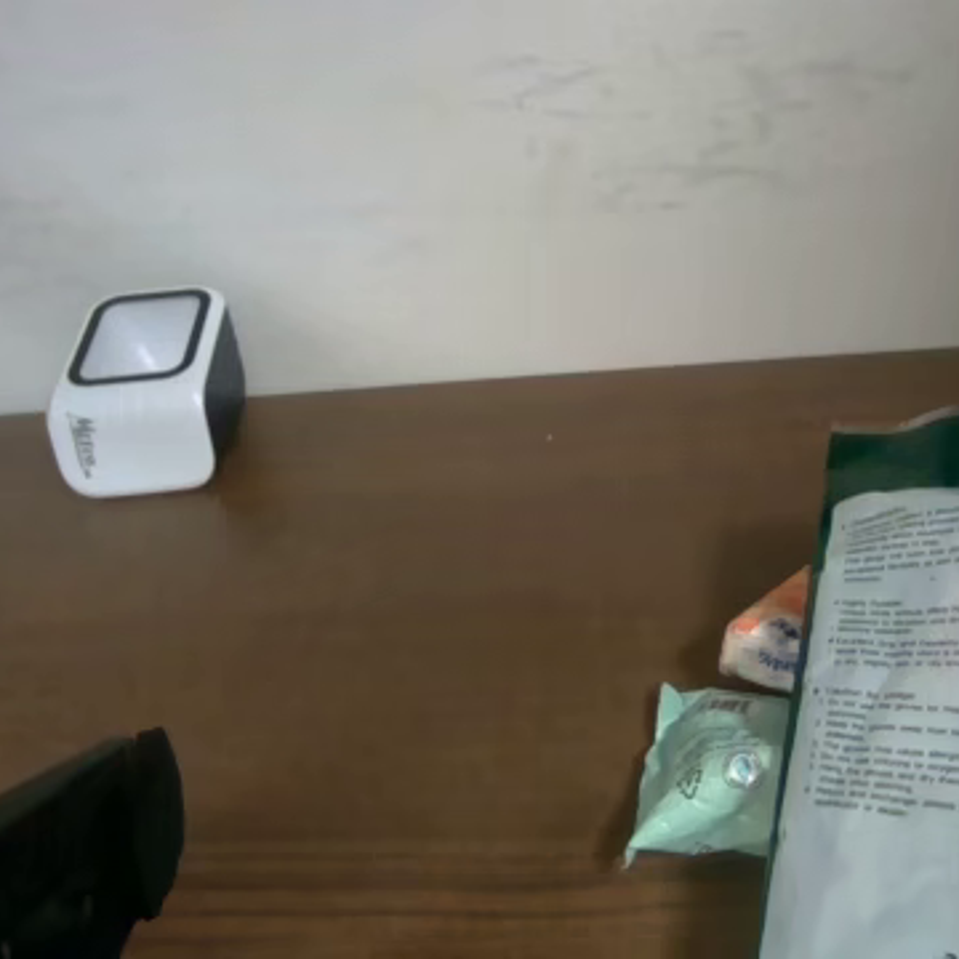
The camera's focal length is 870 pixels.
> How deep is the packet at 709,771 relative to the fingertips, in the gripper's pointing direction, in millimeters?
137 mm
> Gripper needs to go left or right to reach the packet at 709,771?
right
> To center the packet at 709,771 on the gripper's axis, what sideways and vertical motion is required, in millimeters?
40 mm to the right, then 126 mm down
